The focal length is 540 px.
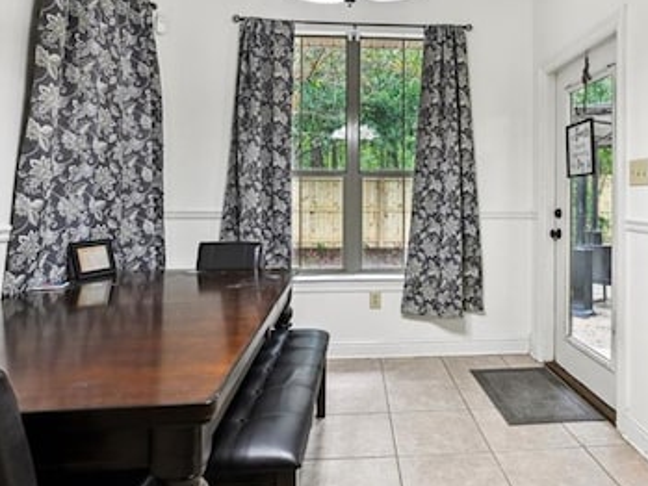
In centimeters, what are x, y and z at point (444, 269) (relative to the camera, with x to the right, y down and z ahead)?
(84, 18, 362)

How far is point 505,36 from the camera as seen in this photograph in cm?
358

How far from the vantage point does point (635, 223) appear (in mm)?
2240

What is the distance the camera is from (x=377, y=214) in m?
3.87

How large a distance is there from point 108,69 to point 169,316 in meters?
1.61

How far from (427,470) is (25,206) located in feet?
6.26

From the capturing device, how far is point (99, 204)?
2.81m

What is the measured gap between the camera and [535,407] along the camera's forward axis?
2796mm

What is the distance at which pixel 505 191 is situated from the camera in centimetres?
366

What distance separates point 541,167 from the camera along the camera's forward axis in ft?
11.4

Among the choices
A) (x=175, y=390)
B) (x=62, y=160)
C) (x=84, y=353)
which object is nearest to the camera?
(x=175, y=390)

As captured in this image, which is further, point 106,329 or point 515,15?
point 515,15

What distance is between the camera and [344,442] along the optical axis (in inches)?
98.6

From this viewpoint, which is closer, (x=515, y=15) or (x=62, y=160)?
(x=62, y=160)

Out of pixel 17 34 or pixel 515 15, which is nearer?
pixel 17 34

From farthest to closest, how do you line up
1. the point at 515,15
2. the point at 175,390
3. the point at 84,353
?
the point at 515,15, the point at 84,353, the point at 175,390

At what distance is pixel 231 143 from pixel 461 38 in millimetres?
1719

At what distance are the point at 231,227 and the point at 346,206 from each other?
0.81 meters

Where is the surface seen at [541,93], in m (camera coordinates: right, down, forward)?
(1.47, -1.01, 3.41)

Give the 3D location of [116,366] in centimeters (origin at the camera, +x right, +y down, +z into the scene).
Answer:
(-44, 26, 126)

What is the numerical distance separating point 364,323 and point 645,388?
192cm

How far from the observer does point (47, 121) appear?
233cm

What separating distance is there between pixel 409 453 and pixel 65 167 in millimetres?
1957
